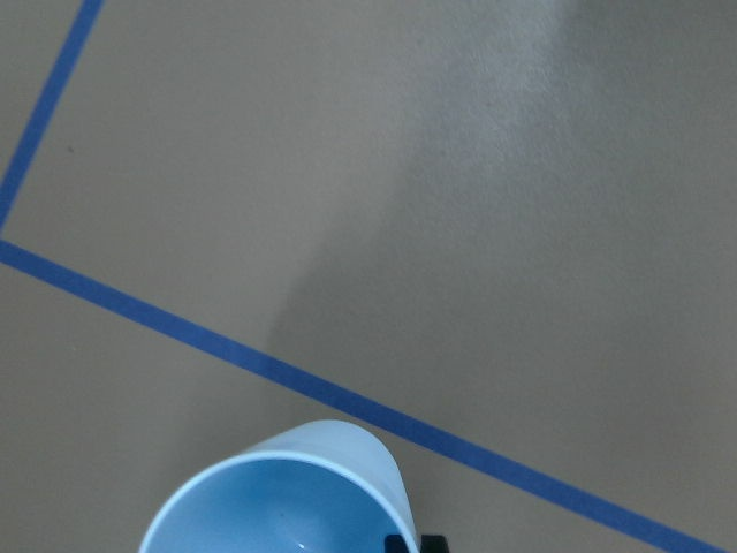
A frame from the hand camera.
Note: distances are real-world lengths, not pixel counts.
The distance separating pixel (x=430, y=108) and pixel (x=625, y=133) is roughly 88 millimeters.
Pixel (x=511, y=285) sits 236 millimeters from the camera.
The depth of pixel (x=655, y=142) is 236 millimeters.
